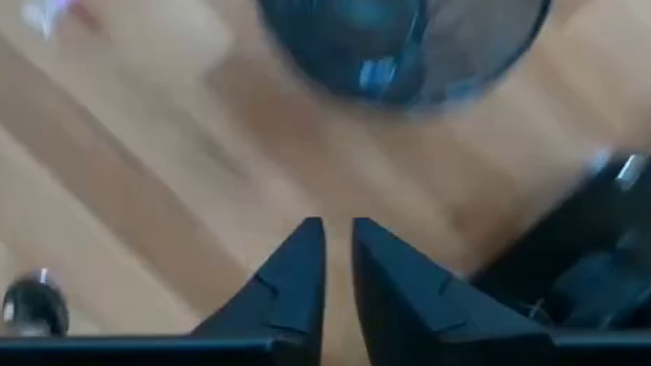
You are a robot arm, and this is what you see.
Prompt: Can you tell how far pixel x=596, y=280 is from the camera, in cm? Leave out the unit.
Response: 21.7

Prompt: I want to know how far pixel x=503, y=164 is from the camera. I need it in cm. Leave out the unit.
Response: 27.7

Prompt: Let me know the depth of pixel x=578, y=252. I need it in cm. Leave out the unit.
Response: 24.1

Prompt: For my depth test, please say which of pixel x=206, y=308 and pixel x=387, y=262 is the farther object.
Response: pixel x=206, y=308

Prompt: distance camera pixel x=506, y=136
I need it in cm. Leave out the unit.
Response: 27.3

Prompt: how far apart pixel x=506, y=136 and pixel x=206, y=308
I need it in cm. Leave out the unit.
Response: 21.0

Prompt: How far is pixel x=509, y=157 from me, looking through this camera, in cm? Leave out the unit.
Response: 27.6

